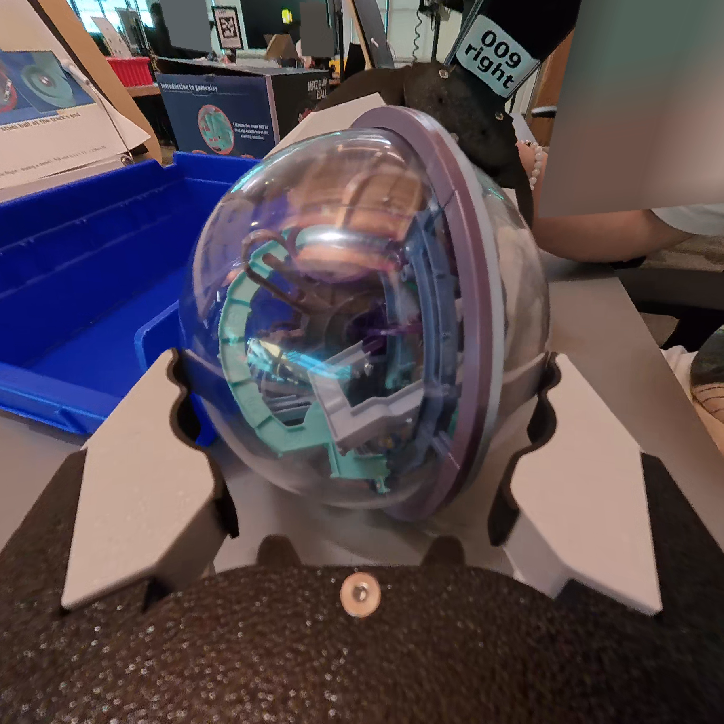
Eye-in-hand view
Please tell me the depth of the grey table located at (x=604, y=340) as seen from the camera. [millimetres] 294 millimetres
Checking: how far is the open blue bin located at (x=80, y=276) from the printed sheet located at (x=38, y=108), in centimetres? 14.2 centimetres
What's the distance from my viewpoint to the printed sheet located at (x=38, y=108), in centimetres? 28.5 centimetres
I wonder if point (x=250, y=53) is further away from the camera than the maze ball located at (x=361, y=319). Yes
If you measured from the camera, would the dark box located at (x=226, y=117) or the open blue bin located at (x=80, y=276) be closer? The open blue bin
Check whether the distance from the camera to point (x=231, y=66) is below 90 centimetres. Yes
